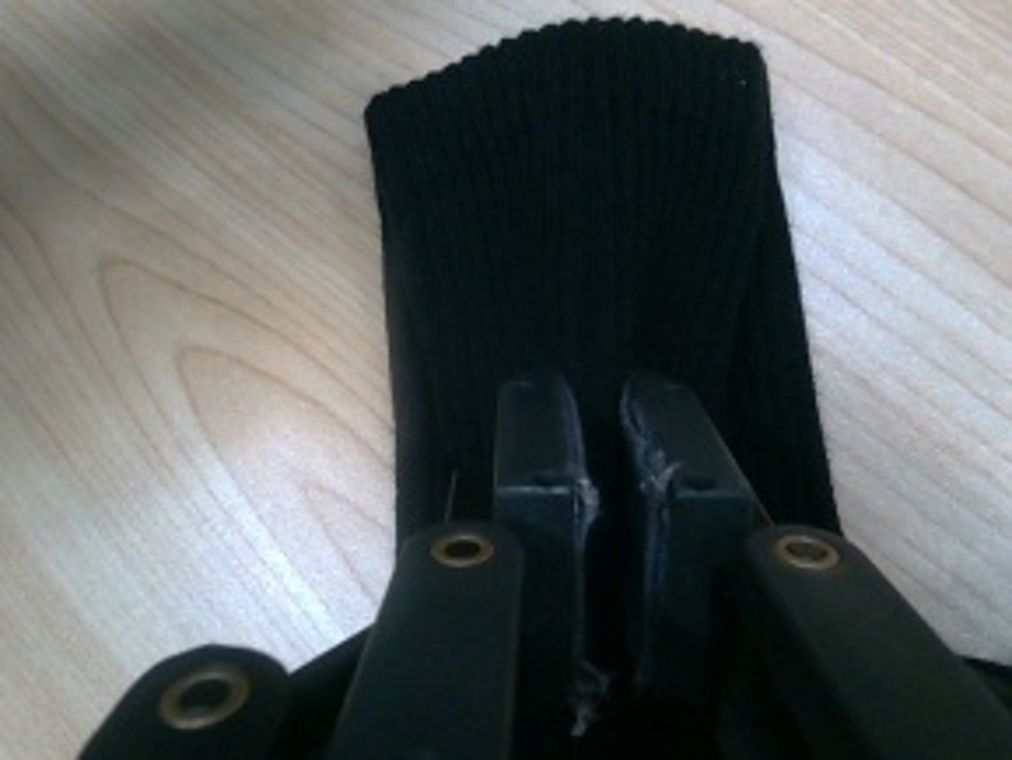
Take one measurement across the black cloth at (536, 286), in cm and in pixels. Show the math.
Physical span: about 6.9 cm
Edges: (388, 297), (793, 268)
Span in the image = sqrt((793 - 388)^2 + (297 - 268)^2) = 406 px
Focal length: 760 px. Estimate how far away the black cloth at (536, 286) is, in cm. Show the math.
Depth = focal length * physical span / span in the image = 760 * 6.9 / 406 = 12.9 cm
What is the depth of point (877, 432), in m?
0.13
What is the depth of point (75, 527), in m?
0.14
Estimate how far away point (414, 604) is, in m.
0.07
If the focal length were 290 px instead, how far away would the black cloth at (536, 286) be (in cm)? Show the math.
Depth = focal length * physical span / span in the image = 290 * 6.9 / 406 = 4.9 cm
